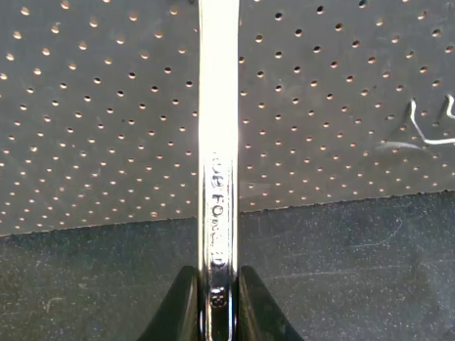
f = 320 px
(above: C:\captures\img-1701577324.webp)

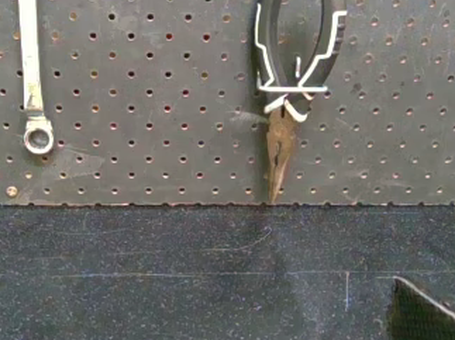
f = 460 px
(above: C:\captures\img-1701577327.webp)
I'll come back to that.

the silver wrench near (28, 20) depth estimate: 276 millimeters
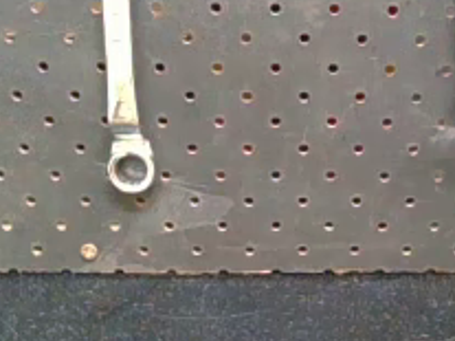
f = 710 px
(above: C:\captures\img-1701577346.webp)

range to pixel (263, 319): 330 millimeters
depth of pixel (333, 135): 330 millimeters
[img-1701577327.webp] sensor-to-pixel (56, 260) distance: 298 millimeters
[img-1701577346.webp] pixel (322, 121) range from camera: 328 millimeters
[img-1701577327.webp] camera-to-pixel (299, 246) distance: 340 millimeters
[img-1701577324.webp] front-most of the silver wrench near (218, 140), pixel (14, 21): the silver wrench near (218, 140)
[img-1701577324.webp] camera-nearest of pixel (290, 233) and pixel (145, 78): pixel (145, 78)
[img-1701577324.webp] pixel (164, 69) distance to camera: 221 millimeters
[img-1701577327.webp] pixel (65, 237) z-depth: 316 millimeters
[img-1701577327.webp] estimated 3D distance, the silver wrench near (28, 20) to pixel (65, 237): 152 millimeters
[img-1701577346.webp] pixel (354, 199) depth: 339 millimeters
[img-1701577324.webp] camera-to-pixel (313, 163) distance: 294 millimeters
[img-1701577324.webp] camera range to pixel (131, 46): 209 millimeters
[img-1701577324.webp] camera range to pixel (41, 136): 254 millimeters
